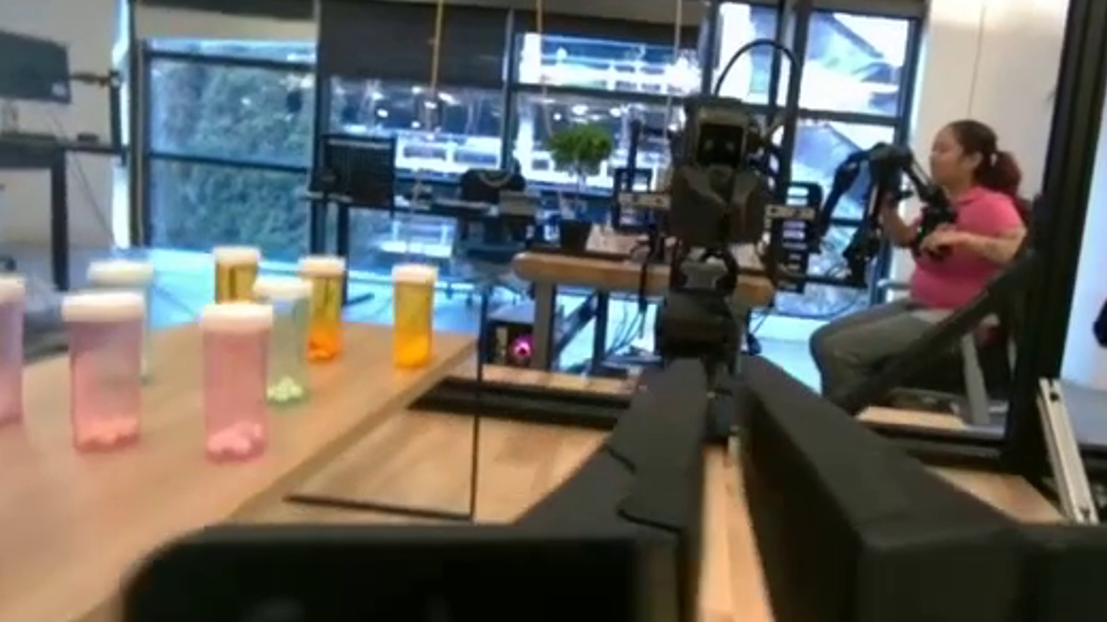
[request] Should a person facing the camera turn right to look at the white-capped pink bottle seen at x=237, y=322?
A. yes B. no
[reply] A. yes
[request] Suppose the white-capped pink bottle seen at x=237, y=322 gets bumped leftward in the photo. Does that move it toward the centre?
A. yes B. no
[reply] B. no
